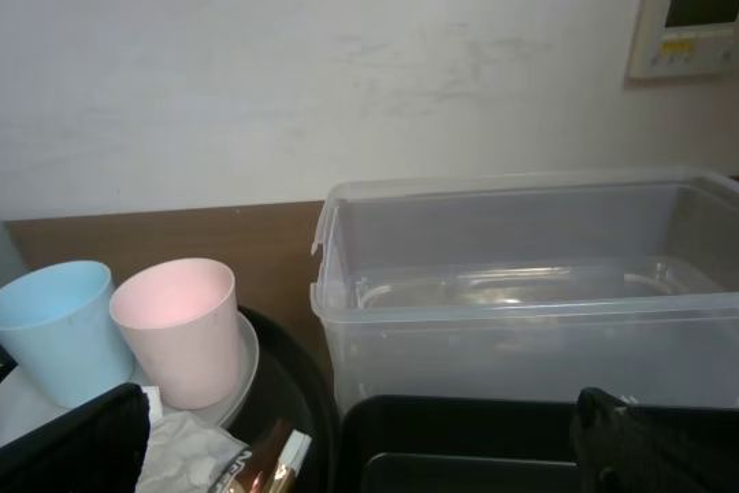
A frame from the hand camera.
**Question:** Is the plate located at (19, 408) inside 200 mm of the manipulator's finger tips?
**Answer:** No

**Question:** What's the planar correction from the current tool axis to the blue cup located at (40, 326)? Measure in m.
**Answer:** Move 0.190 m to the left and 0.082 m down.

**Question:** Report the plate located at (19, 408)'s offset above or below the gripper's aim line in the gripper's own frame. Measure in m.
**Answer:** For the arm to point straight at the plate located at (19, 408), its up/down shift in the gripper's frame is 0.164 m down.

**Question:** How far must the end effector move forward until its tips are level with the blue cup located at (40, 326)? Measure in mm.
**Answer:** Approximately 146 mm.

